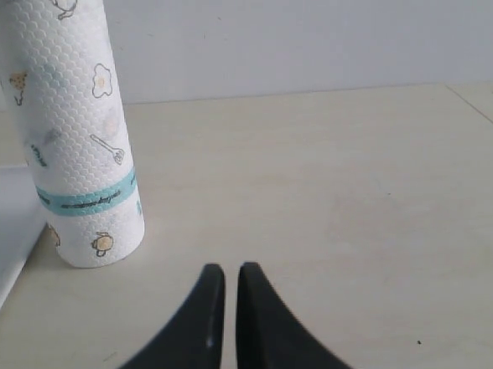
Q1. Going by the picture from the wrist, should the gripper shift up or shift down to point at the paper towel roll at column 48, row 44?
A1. up

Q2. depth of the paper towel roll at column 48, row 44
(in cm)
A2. 27.0

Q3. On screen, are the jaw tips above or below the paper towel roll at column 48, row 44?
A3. below

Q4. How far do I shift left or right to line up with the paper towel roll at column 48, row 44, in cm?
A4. left by 11.8

